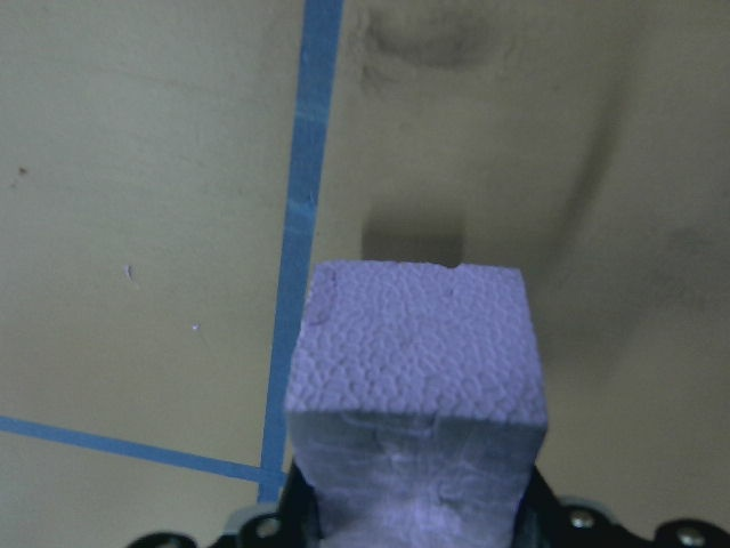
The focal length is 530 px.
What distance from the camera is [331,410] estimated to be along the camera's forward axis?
115 millimetres

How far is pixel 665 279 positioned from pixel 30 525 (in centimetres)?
32.9

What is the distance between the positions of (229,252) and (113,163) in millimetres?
46

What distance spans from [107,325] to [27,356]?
0.044 metres

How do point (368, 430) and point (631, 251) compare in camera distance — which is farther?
point (631, 251)

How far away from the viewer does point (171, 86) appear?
0.153 metres

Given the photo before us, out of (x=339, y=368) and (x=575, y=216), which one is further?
(x=575, y=216)

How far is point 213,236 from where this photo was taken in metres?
0.178

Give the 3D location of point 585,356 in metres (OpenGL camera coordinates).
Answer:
(0.077, -0.030, -0.188)

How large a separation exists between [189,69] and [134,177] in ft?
0.137

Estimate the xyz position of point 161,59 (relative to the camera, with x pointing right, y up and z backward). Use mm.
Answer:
(-59, 61, -149)

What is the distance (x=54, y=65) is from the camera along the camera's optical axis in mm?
153

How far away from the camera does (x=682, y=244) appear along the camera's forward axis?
0.533 feet

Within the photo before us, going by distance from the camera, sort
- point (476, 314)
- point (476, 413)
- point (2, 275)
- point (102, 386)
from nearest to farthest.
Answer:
point (476, 413), point (476, 314), point (2, 275), point (102, 386)

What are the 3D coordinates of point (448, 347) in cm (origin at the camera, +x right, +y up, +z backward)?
(1.9, -1.8, -12.9)

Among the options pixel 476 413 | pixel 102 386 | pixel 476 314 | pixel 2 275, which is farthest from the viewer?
pixel 102 386

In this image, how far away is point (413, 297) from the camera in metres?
0.145

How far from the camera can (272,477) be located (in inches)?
9.45

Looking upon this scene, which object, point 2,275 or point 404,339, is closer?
point 404,339

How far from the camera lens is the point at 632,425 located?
0.665 feet

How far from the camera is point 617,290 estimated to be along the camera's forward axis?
0.173m

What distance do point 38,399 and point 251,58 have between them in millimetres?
180

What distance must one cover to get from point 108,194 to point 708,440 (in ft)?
0.778
